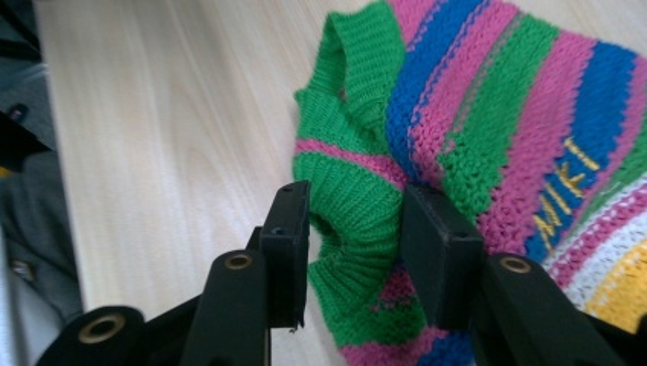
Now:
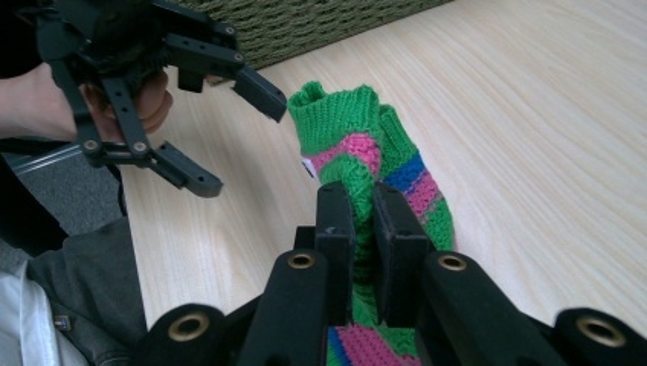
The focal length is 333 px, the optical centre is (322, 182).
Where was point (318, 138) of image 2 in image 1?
moved
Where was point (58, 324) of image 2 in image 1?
[19, 271]
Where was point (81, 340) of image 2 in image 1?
[49, 295]
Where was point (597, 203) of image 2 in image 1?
out of view
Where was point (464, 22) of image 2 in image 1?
out of view
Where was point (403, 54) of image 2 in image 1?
out of view
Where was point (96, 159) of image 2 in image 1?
moved
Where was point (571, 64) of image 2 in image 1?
out of view
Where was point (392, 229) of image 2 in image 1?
on the gripper
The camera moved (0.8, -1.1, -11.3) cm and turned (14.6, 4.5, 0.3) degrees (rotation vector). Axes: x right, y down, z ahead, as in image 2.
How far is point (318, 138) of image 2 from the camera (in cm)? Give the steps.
Same point in image 1: it moved, so can't triangulate
Estimated depth ≈ 13.3 cm
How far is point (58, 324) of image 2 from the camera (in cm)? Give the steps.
Same point in image 1: (19, 271)
Lens distortion: small
Without the rotation = (19, 271) rotated by (-14.6, -4.5, -0.3) degrees = (-73, 386)
Parallax in x = -73 - 58 = -131 px
Pixels from centre = -73 - 322 = -395 px
Depth = (focal length · move right - pixels from centre · move ahead) / parallax = (333 · 0.8 - (-395) · (-11.3)) / (-131) = (266.4 - 4463.5) / (-131) = -4197.1 / (-131) = 32.0 cm
